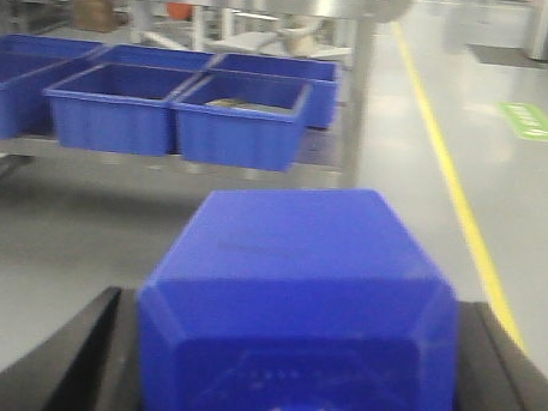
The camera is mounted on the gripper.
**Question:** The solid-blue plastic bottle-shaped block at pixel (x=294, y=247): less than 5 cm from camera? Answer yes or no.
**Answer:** No

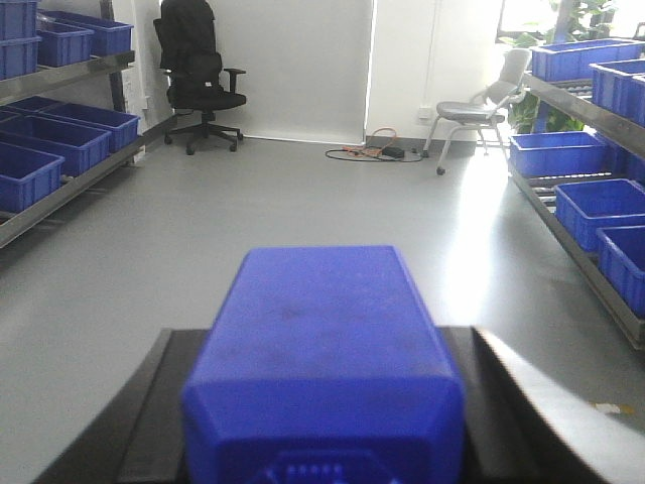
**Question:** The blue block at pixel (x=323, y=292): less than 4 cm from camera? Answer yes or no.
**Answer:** No

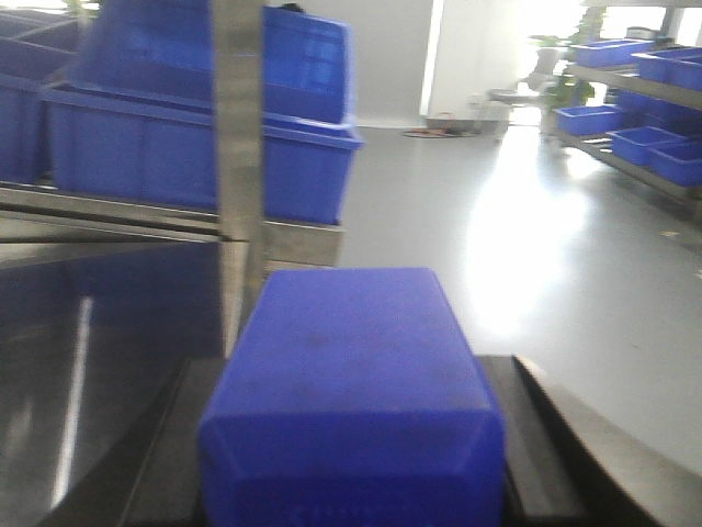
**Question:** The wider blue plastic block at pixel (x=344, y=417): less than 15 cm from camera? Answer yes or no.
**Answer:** Yes

